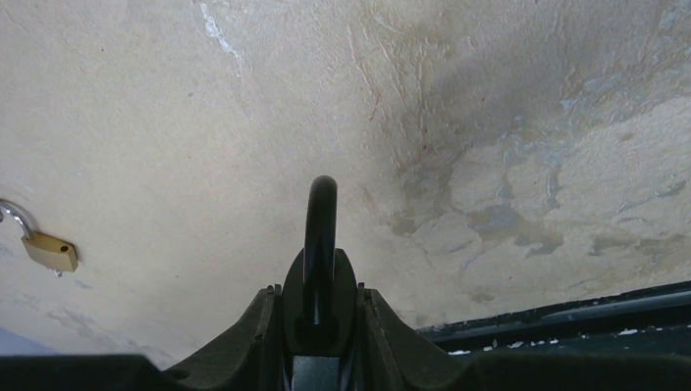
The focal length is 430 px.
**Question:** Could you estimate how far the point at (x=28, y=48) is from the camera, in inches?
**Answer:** Its depth is about 7.2in.

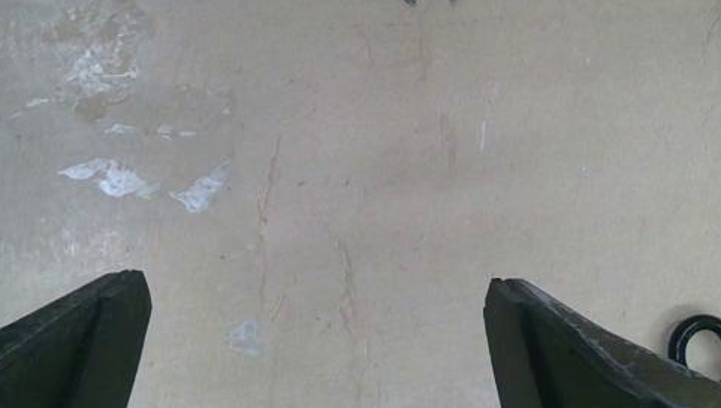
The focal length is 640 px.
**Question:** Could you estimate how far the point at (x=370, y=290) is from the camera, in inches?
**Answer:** Its depth is about 12.2in.

